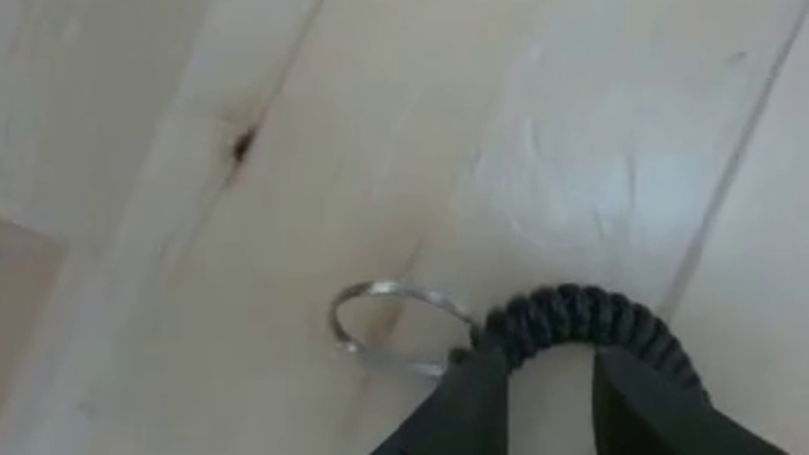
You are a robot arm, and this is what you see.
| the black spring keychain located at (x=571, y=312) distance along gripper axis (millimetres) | 16 |
